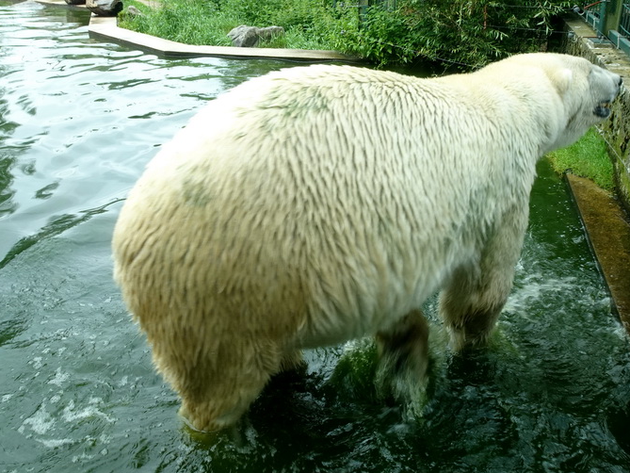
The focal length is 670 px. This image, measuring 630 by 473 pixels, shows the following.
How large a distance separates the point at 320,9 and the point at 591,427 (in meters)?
8.92

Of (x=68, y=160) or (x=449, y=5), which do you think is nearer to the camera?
(x=68, y=160)

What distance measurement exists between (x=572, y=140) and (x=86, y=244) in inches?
117

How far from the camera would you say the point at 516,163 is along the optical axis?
2.81 metres

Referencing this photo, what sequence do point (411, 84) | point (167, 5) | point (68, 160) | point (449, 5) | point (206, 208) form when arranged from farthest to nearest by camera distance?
point (167, 5) > point (449, 5) > point (68, 160) > point (411, 84) > point (206, 208)

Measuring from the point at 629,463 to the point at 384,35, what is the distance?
22.7 feet

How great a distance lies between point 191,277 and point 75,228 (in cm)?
272

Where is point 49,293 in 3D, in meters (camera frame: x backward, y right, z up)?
(-3.77, -1.49, -0.32)

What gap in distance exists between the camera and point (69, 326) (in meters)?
3.48

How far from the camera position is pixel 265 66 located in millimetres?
8685

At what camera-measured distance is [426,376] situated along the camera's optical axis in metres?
3.05

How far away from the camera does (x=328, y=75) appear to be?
2.37 m

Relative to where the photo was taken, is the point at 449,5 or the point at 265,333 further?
the point at 449,5

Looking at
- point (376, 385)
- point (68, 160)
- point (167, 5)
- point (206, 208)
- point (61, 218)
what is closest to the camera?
point (206, 208)

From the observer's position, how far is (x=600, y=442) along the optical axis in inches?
105

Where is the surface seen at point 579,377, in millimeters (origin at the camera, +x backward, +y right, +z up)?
(-3053, 1207, -640)

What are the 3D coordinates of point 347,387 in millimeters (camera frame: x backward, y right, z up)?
(-3100, 152, -695)

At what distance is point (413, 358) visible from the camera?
116 inches

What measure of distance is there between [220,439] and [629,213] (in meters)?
3.21

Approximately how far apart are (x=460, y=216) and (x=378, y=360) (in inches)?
35.2

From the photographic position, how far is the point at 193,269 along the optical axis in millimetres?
2039

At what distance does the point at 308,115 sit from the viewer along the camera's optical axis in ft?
7.23
